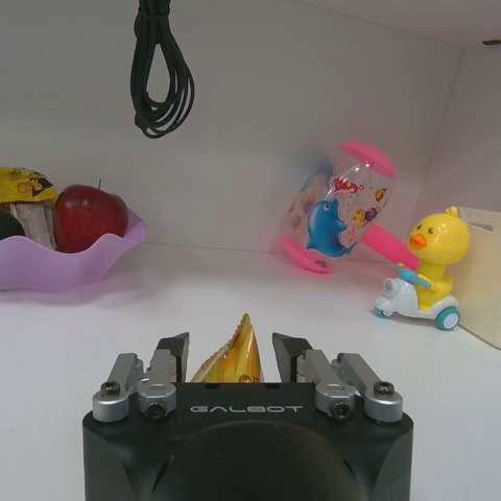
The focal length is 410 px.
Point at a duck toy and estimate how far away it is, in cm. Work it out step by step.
Pixel: (420, 294)
Endpoints: (416, 317), (438, 214)
Apparent size = √((438 − 416)² + (317 − 214)²) = 105 px
Actual size ≈ 11.0 cm
Depth = focal length × actual size ÷ apparent size = 410 × 11.0 ÷ 105 = 43.0 cm
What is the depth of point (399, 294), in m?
0.424
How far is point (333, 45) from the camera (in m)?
0.537
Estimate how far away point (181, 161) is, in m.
0.541
